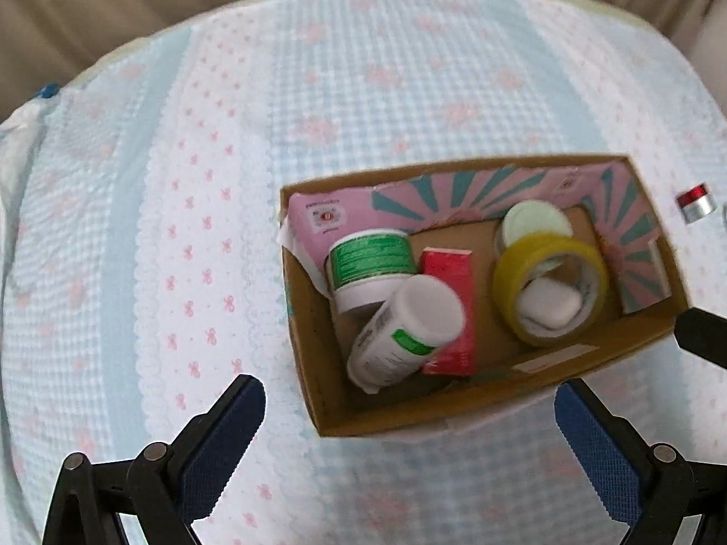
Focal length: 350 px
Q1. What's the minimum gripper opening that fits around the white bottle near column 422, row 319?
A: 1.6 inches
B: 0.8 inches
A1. A

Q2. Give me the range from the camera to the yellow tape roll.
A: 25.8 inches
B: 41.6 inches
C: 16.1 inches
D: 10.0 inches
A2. D

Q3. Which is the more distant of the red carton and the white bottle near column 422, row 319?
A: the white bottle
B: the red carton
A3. B

